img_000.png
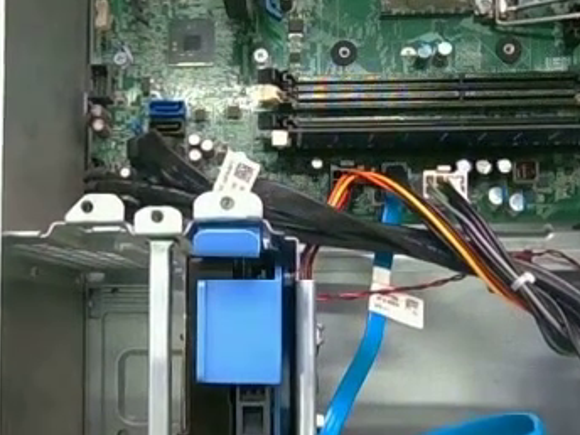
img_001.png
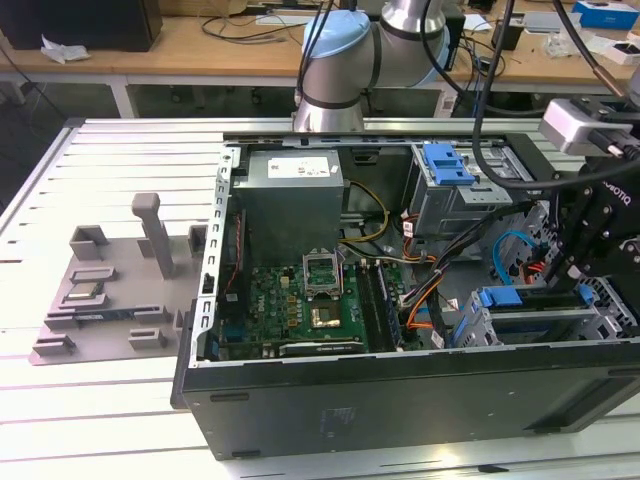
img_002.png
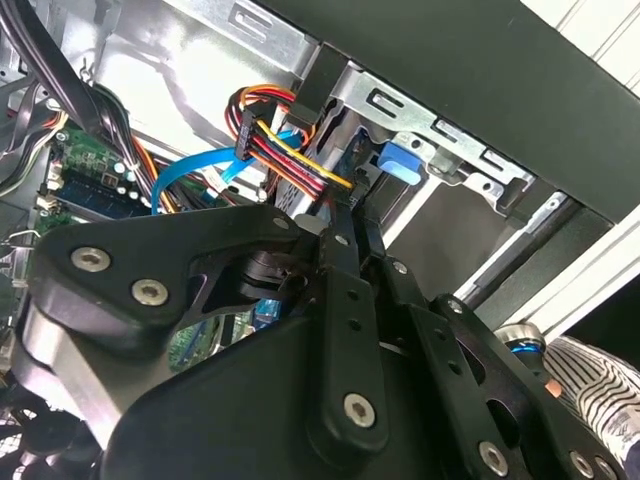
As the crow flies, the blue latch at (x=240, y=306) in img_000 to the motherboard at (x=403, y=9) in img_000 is 21 centimeters.
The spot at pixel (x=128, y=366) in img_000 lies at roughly 32 centimeters from the camera.
